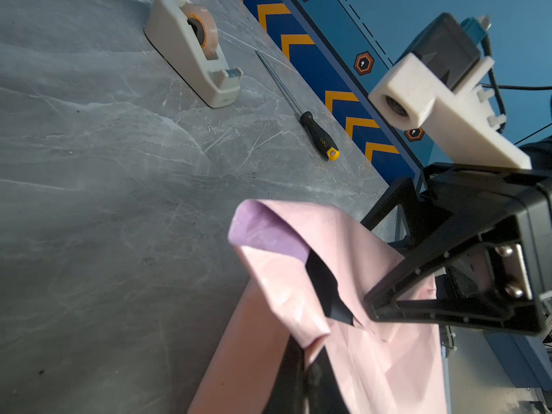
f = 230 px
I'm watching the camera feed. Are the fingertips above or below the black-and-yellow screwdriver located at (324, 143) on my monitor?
In the shot, the fingertips are below the black-and-yellow screwdriver located at (324, 143).
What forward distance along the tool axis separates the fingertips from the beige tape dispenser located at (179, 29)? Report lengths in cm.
Ignoring sideways offset, the beige tape dispenser located at (179, 29) is ahead of the fingertips along the approach axis by 25.7 cm.
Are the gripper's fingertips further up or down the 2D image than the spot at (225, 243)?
The gripper's fingertips are further down in the 2D image.
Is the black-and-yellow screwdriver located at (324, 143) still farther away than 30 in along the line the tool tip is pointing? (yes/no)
No
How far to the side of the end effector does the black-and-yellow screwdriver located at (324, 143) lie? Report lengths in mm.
With respect to the gripper tips, the lateral displacement of the black-and-yellow screwdriver located at (324, 143) is 39 mm right.
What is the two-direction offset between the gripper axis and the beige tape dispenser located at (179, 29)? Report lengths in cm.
Aligning the claw with the beige tape dispenser located at (179, 29) in the gripper's frame takes 13.8 cm left and 13.4 cm up.
